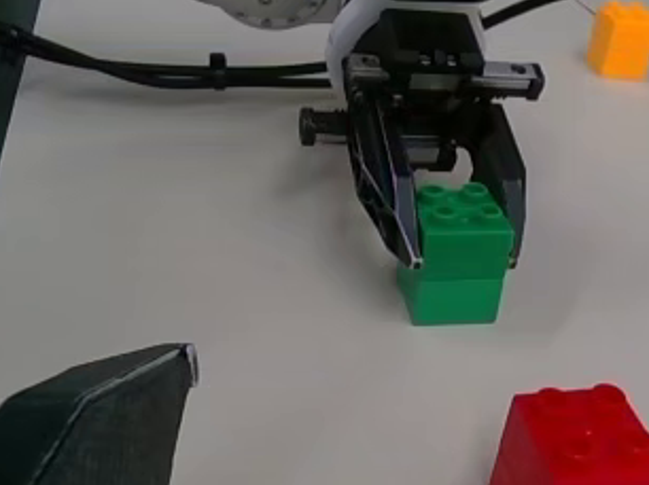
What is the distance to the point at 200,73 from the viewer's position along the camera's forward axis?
418mm

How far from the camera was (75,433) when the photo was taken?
0.238 ft

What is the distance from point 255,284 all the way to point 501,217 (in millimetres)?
89

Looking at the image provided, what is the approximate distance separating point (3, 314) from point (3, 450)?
0.222m

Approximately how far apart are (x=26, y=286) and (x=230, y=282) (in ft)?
0.216

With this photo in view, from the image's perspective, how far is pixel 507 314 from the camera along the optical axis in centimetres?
29.6

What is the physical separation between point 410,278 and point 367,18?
10.6 centimetres

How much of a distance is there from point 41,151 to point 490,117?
183 mm

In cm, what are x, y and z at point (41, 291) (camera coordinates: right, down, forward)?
(-9.2, 1.6, 29.0)

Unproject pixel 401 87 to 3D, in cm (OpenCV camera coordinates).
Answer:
(3.0, -5.7, 31.6)

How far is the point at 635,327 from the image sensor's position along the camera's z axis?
295 mm

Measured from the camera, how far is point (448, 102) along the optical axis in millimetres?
323

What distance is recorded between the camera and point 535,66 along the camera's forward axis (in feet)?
1.069

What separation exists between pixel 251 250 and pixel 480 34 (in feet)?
0.394

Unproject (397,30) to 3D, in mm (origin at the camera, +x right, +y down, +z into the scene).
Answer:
(28, -78, 316)

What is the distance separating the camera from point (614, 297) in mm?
310

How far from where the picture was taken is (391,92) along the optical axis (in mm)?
315

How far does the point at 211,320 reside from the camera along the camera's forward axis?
0.282 m
